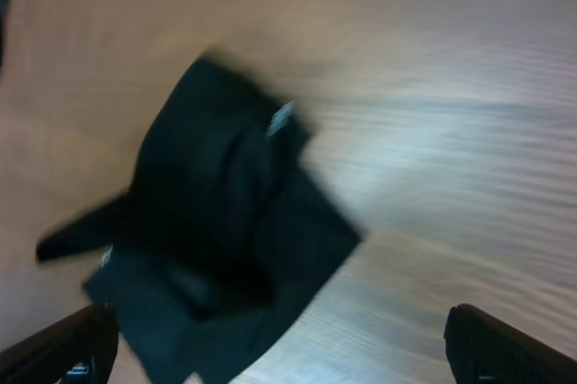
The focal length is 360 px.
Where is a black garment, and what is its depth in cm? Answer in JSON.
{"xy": [231, 237], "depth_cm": 32.2}
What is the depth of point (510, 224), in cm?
26.2
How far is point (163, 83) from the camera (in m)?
0.349
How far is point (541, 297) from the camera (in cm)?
25.7
